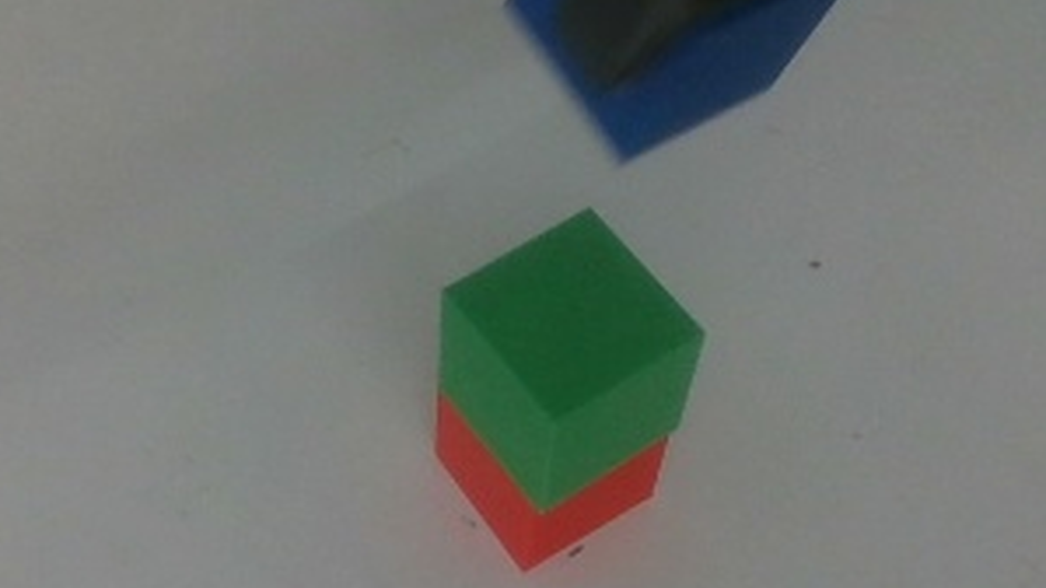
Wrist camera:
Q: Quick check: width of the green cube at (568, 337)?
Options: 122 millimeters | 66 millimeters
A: 66 millimeters
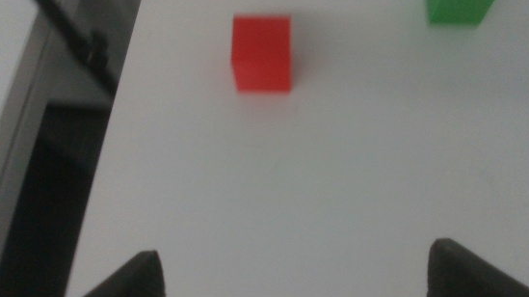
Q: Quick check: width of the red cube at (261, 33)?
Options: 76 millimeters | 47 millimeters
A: 47 millimeters
